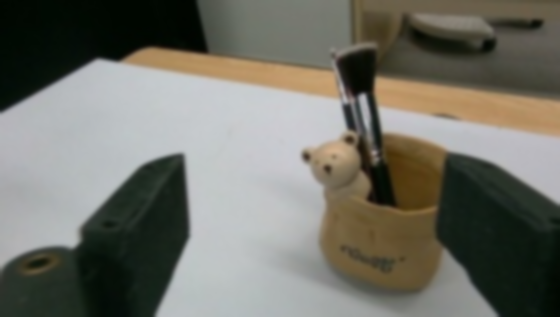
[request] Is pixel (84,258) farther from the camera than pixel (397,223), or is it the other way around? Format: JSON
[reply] {"value": "pixel (397,223)"}
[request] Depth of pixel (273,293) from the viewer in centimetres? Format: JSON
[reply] {"value_cm": 25.5}
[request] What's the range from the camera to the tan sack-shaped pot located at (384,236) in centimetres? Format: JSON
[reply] {"value_cm": 21.0}
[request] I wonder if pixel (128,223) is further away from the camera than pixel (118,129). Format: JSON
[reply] {"value": false}
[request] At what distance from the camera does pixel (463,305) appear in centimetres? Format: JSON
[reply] {"value_cm": 23.0}
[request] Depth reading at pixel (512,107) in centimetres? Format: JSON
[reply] {"value_cm": 40.3}
